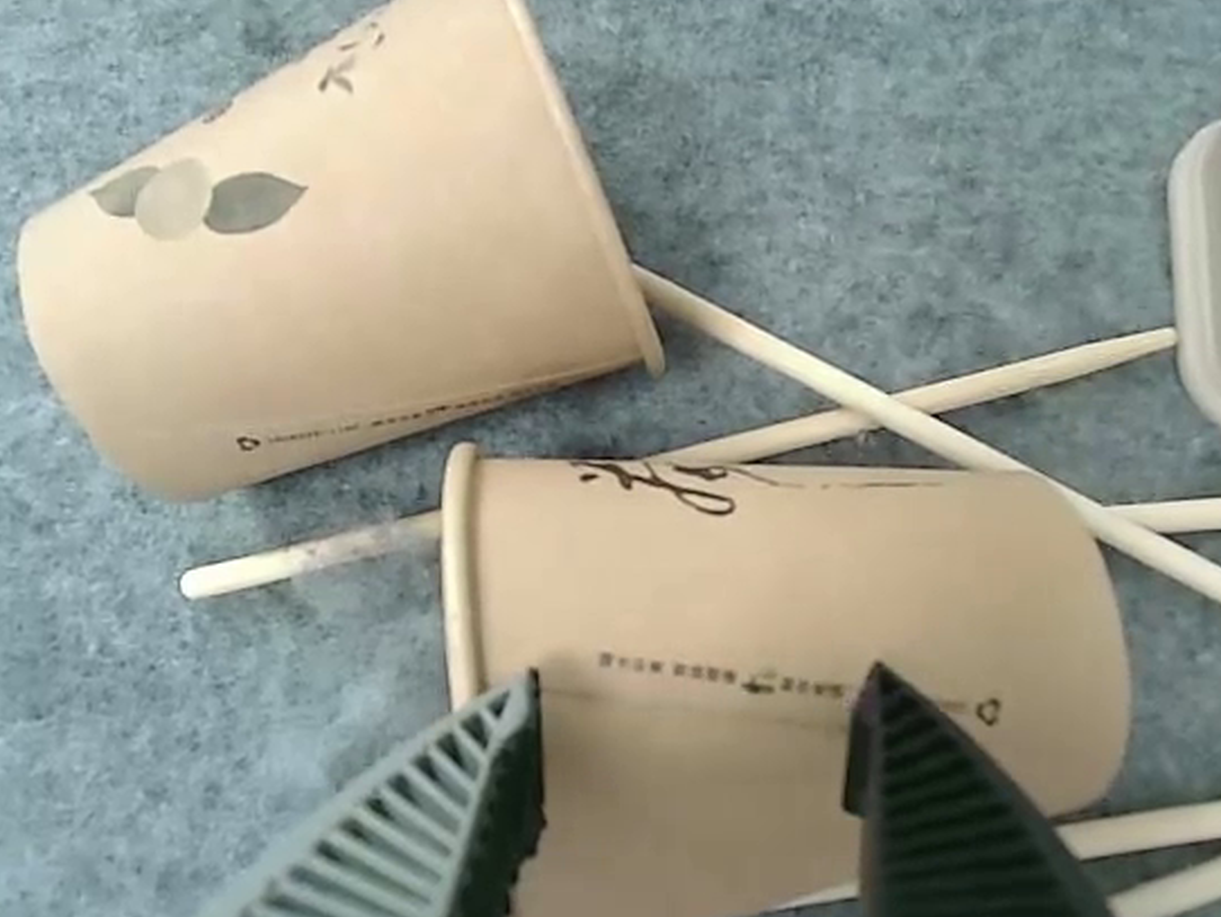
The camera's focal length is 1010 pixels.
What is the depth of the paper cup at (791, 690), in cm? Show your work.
Physical size ≈ 6.2 cm
Edges: (750, 466), (830, 896)
Size in pixels = √((830 − 750)² + (896 − 466)²) = 437 px
Depth = focal length × physical size / size in pixels = 1010 × 6.2 / 437 = 14.3 cm
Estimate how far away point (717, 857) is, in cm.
13.9
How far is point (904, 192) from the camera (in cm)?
19.9
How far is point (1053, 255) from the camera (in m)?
0.195
